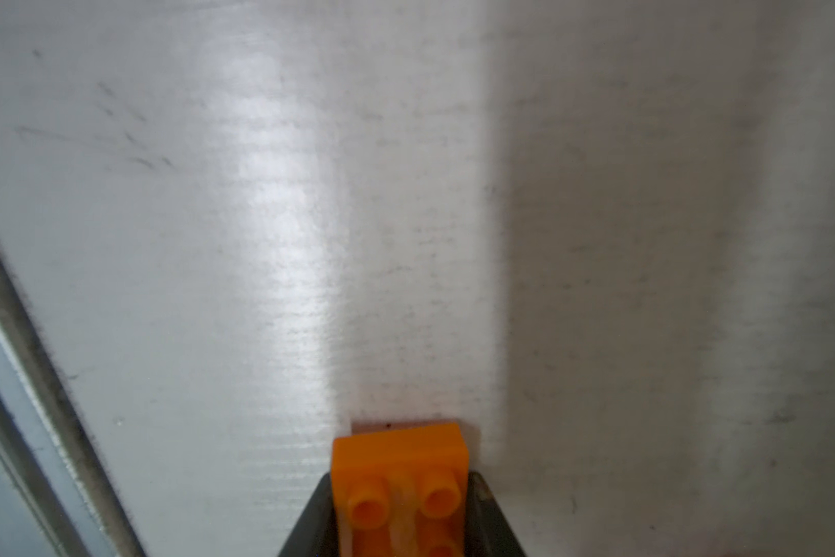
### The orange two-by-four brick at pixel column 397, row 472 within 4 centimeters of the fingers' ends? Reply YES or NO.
YES.

